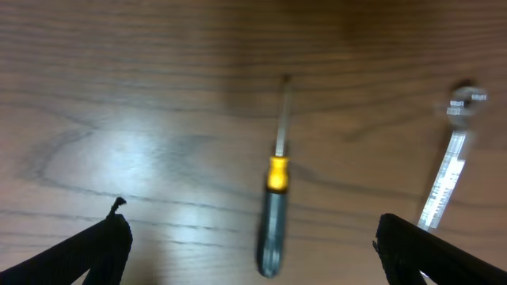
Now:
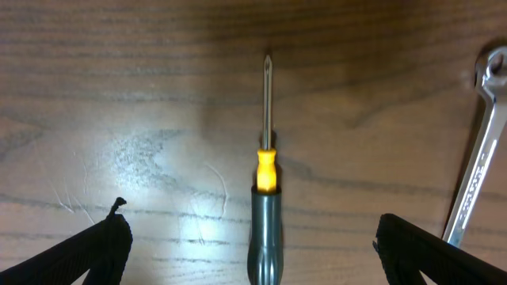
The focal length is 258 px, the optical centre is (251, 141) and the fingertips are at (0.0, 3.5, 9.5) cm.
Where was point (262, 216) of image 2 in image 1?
[270, 211]
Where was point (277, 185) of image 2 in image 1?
[287, 186]
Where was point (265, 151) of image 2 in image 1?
[278, 157]
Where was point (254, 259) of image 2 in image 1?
[261, 246]
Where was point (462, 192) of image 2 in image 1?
[428, 197]
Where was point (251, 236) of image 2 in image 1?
[259, 226]
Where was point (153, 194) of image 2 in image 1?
[180, 187]
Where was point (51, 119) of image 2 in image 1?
[100, 121]
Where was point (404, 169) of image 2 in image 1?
[387, 177]
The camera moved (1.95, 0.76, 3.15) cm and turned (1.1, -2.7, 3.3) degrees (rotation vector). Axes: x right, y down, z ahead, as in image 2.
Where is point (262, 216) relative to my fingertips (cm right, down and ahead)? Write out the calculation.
Match in image 1: (270, 211)
Lens distortion: small
Corrected for the turn = (270, 211) rotated by (-1.1, 2.7, -3.3) degrees = (287, 215)
Disparity in x = 287 - 262 = 25 px
Pixels from centre = 287 - 251 = 36 px
Depth = (focal length × move right - pixels from centre × move ahead) / disparity = (258 × 1.95 - 36 × 3.15) / 25 = (503.1 - 113.4) / 25 = 389.7 / 25 = 15.6 cm
Right of the camera = (x - centre x) × depth / focal length = (262 - 251) × 15.6 / 258 = 0.7 cm
Down from the camera = (y - centre y) × depth / focal length = (216 - 141) × 15.6 / 258 = 4.5 cm
Offset = (right, down, depth) - fingertips = (0.7, 4.5, 15.6) - (0.0, 3.5, 9.5) = (0.7, 1.0, 6.1) cm
Between the fingers? no
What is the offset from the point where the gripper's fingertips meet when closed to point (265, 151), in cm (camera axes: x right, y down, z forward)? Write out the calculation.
Match in image 1: (278, 157)
Lens distortion: small
Corrected for the turn = (278, 157) rotated by (-1.1, 2.7, -3.3) degrees = (291, 160)
Disparity in x = 291 - 265 = 26 px
Pixels from centre = 291 - 251 = 40 px
Depth = (focal length × move right - pixels from centre × move ahead) / disparity = (258 × 1.95 - 40 × 3.15) / 26 = (503.1 - 126) / 26 = 377.1 / 26 = 14.5 cm
Right of the camera = (x - centre x) × depth / focal length = (265 - 251) × 14.5 / 258 = 0.8 cm
Down from the camera = (y - centre y) × depth / focal length = (151 - 141) × 14.5 / 258 = 0.6 cm
Offset = (right, down, depth) - fingertips = (0.8, 0.6, 14.5) - (0.0, 3.5, 9.5) = (0.8, -2.9, 5.0) cm
Between the fingers? no
